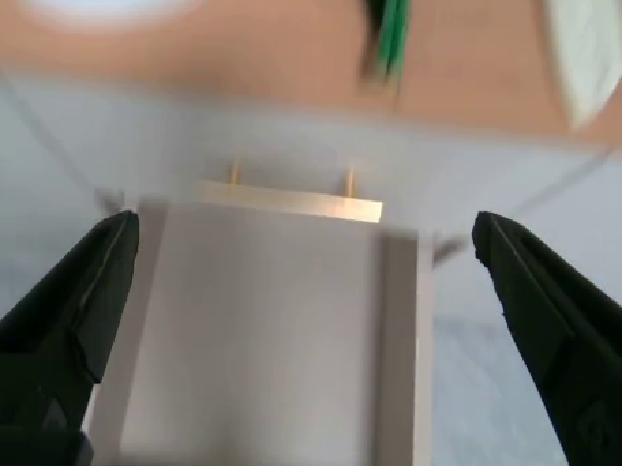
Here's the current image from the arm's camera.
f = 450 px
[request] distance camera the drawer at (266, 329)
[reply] Maybe 609 millimeters.
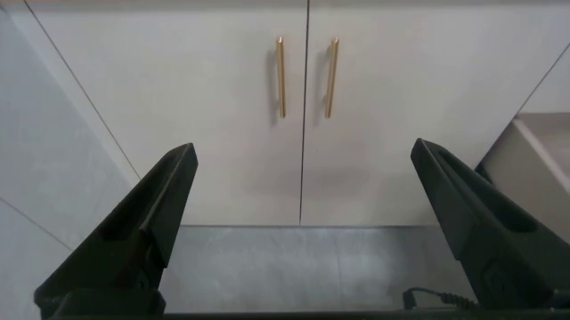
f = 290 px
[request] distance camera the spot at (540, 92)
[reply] Maybe 507 millimeters.
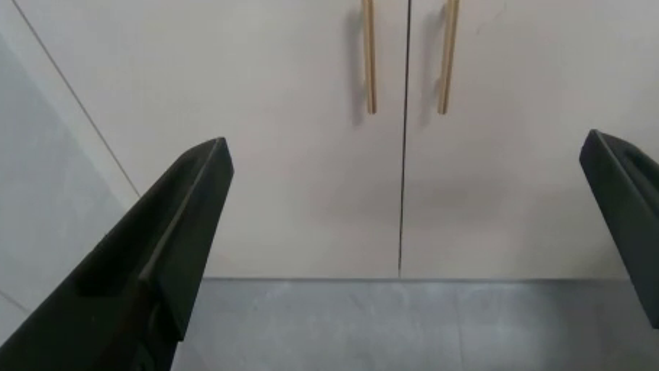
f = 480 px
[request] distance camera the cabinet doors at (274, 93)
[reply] Maybe 537 millimeters.
